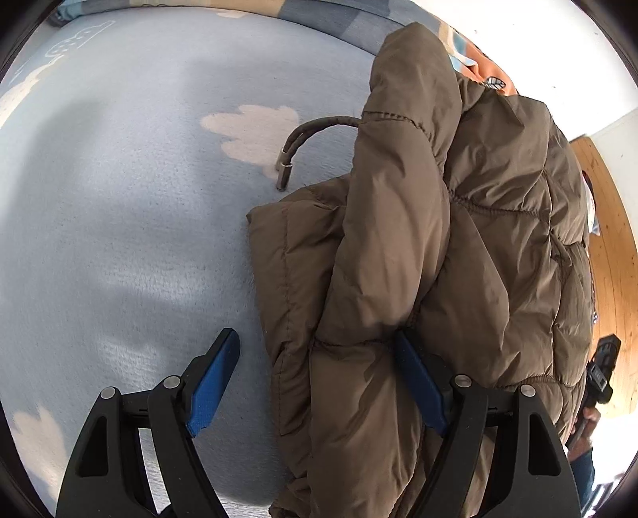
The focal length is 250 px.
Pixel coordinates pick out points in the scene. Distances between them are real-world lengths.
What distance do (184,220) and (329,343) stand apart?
97 millimetres

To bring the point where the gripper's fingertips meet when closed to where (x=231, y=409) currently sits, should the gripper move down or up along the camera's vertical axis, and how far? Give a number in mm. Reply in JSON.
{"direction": "down", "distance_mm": 37}

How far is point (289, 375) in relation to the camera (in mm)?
95

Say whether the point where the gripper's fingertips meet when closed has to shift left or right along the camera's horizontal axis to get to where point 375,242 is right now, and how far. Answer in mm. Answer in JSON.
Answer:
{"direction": "right", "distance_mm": 19}

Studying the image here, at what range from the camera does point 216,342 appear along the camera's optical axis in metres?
0.095

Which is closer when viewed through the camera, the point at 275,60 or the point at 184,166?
the point at 184,166

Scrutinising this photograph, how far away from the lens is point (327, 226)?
10.5 centimetres

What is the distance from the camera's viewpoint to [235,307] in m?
0.117

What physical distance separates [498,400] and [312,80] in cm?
27.2

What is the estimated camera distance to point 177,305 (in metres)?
0.105

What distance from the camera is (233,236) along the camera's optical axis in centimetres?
12.6

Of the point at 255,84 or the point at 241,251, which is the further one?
the point at 255,84

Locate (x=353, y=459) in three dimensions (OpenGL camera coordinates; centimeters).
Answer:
(1.4, -7.1, -6.9)

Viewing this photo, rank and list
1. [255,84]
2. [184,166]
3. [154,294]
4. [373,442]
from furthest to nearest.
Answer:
1. [255,84]
2. [184,166]
3. [154,294]
4. [373,442]

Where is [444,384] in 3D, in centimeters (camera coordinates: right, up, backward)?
(4.3, -4.0, -6.8)

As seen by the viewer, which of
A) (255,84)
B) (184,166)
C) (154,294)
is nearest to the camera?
(154,294)

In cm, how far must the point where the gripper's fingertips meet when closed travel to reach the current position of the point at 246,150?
12.0

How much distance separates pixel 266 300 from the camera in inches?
4.04

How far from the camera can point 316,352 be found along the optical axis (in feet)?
0.315

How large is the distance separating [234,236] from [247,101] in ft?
0.377

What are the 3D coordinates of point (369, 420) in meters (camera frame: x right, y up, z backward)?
(0.020, -0.058, -0.077)

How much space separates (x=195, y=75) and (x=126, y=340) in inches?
8.00

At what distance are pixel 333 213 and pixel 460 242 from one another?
0.058 meters

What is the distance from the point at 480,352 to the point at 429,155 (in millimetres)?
83

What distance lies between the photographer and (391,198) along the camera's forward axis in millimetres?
75

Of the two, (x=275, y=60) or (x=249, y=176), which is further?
(x=275, y=60)

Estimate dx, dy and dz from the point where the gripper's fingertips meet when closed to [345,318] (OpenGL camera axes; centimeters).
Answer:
(1.1, 1.6, 4.3)
